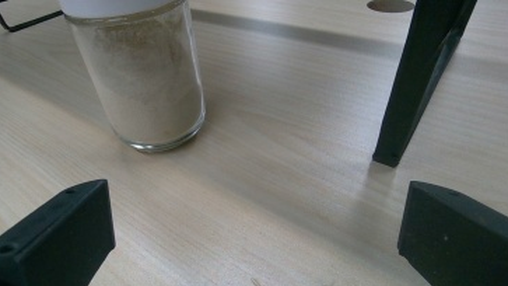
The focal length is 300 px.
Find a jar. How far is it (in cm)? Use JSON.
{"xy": [132, 34], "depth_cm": 12.7}
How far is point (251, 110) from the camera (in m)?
0.20
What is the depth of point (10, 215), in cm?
15.0
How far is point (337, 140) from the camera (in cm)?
16.8
